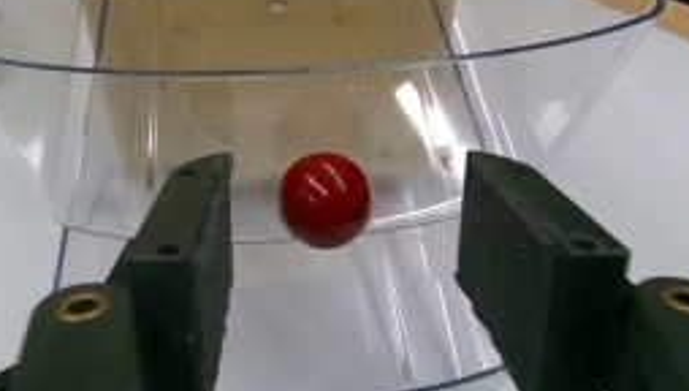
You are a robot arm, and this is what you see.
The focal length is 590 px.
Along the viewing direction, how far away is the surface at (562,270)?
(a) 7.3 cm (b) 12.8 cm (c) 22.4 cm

(a) 7.3 cm

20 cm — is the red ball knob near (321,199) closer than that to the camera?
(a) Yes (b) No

(a) Yes

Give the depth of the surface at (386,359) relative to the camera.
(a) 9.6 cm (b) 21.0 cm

(b) 21.0 cm

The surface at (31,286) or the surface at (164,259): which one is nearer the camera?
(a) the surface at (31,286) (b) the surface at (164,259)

(b) the surface at (164,259)

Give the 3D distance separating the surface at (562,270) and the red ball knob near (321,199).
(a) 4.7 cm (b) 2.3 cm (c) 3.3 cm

(a) 4.7 cm

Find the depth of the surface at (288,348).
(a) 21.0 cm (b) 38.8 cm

(a) 21.0 cm

